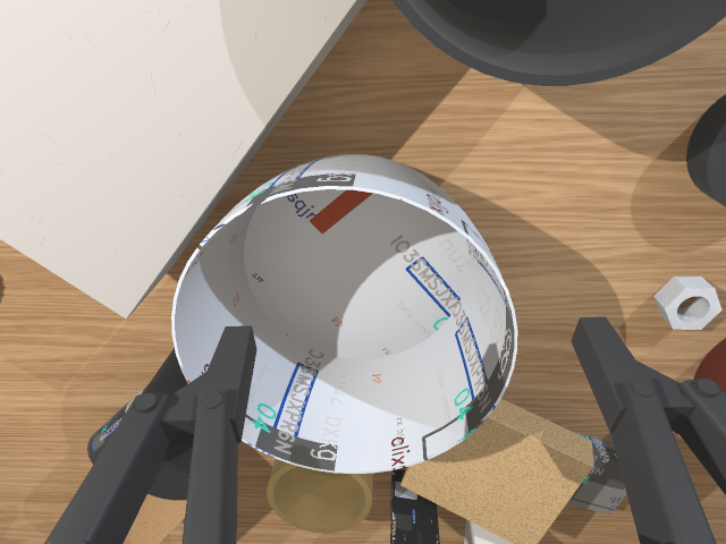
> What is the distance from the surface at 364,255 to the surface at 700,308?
Approximately 7 inches.
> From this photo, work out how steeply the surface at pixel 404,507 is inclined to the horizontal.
Approximately 90°.
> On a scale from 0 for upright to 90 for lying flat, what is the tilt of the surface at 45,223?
Approximately 90°.
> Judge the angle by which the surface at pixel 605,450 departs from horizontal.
Approximately 90°.
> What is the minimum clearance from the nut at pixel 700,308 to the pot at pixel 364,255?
Approximately 4 inches.
